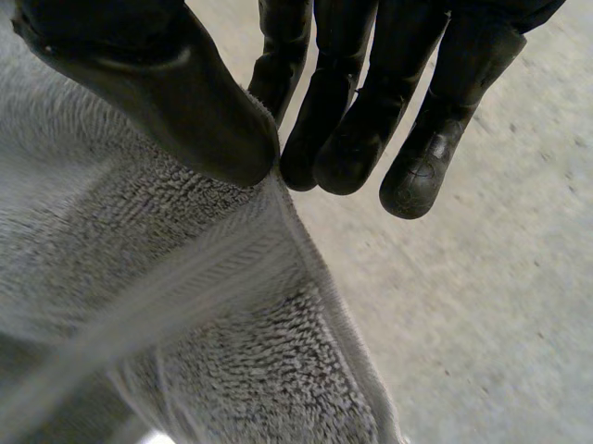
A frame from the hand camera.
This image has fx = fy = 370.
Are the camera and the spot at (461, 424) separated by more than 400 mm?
yes
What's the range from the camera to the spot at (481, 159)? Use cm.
65.9
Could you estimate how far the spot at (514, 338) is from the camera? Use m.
0.668
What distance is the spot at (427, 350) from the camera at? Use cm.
70.6
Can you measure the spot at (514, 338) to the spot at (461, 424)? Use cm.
20.0
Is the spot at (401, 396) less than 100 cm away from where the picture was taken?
yes
